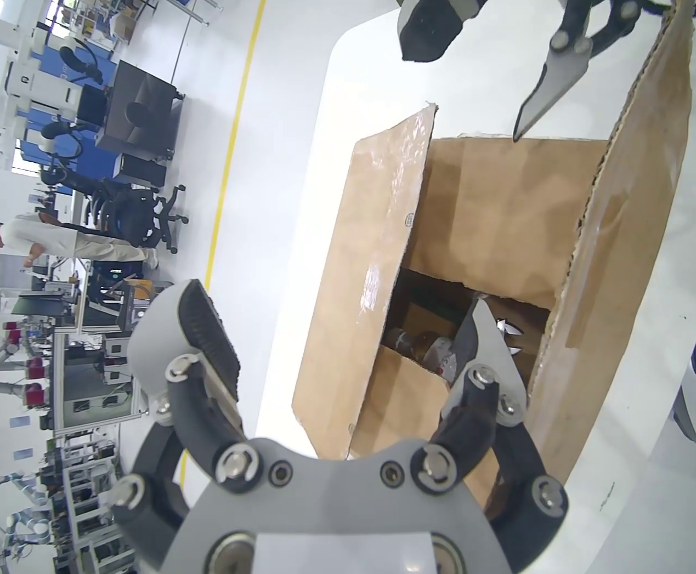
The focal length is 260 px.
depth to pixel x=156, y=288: 2.37m
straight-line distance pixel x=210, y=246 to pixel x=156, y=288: 0.82m
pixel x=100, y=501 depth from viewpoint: 2.96m
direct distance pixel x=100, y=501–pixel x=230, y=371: 5.12m
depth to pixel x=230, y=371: 0.10m
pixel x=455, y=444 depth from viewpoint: 0.07m
